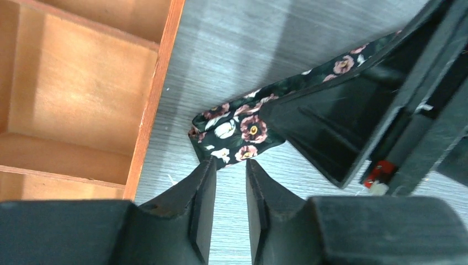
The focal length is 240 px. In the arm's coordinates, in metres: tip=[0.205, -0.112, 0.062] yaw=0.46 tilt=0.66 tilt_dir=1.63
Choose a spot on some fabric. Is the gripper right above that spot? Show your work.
Fabric: at (231, 136)
Where the gripper would land: (217, 145)
Offset right in the picture ≈ 0.011 m
Offset up in the picture ≈ 0.007 m
Picture right, in the arm's axes = (cos(yaw), sin(yaw)) = (cos(0.46), sin(0.46)) = (0.896, 0.444)
Picture up, in the arm's axes = (-sin(yaw), cos(yaw)) = (-0.444, 0.896)
Move = offset right * picture right + offset up * picture up = 0.011 * (0.896, 0.444) + 0.007 * (-0.444, 0.896) = (0.007, 0.011) m
New position = tip + move = (0.205, -0.112) + (0.007, 0.011) = (0.212, -0.101) m
Length of the move = sqrt(0.007^2 + 0.011^2) = 0.013 m
Lined up (within 0.02 m)? 0.013 < 0.02, so yes
